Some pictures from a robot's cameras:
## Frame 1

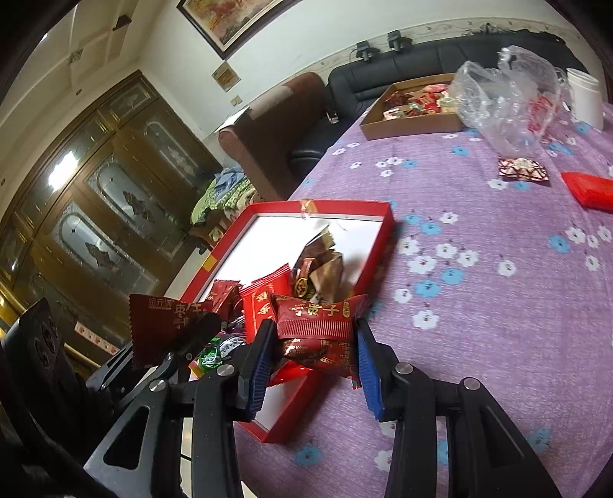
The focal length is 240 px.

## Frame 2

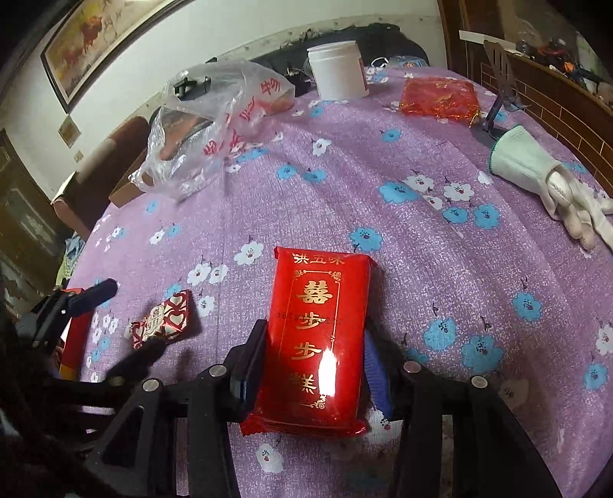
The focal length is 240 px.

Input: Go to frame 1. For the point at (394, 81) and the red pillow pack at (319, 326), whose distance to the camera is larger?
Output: point at (394, 81)
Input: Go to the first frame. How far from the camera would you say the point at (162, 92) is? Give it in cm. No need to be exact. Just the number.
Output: 209
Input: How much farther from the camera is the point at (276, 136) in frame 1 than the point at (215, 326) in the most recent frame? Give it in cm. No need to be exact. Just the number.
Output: 112
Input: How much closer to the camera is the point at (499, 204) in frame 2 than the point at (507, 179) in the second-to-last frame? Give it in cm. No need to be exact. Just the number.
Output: 6
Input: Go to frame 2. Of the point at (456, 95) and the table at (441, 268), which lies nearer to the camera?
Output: table at (441, 268)
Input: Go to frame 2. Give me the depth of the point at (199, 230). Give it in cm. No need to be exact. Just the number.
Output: 22
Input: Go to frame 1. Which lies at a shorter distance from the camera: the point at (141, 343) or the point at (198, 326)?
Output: point at (141, 343)
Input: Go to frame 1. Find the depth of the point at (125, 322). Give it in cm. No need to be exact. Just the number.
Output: 219
